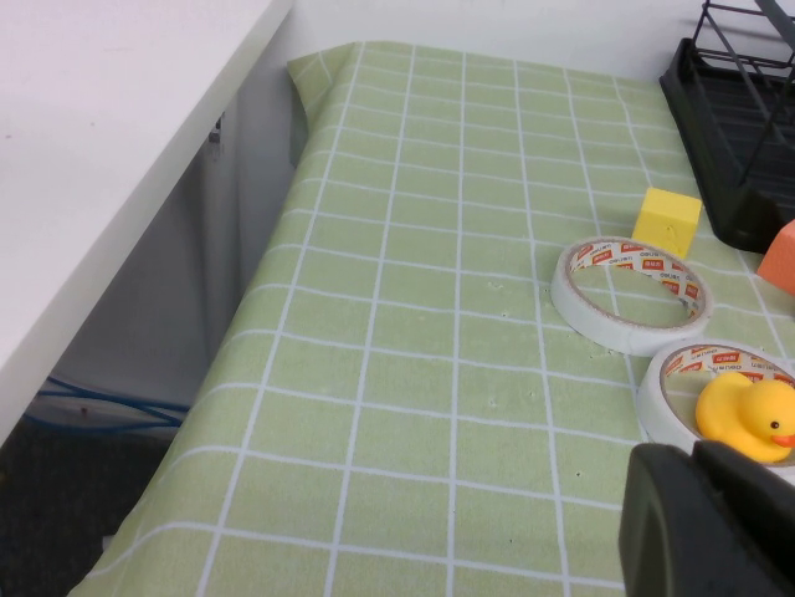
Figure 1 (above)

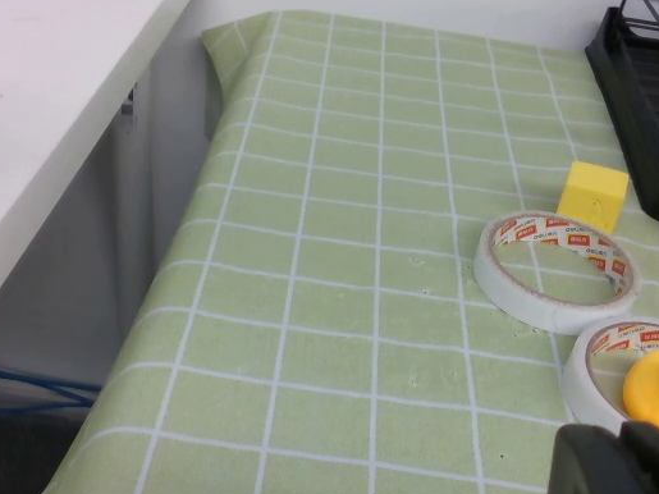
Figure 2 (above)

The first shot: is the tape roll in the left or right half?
Right.
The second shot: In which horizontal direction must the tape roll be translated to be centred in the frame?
Left.
